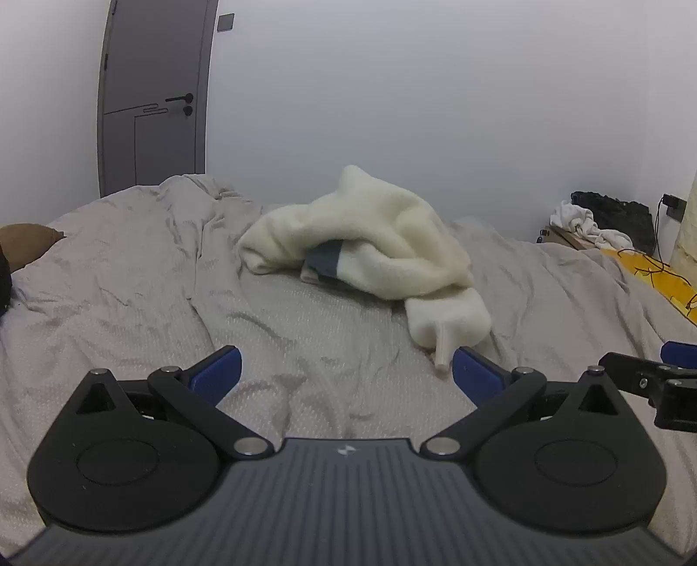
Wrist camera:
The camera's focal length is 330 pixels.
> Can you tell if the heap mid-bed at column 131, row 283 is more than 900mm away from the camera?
No
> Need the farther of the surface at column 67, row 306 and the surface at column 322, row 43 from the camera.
surface at column 322, row 43
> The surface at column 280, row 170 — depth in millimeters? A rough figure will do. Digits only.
1316
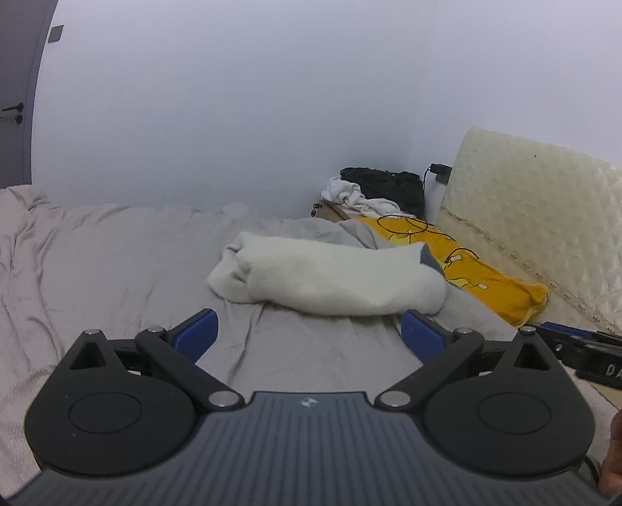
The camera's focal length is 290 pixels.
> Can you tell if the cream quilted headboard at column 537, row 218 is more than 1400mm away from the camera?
No
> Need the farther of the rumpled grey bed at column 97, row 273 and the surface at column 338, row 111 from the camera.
surface at column 338, row 111
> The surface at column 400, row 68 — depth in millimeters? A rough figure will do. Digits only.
1247
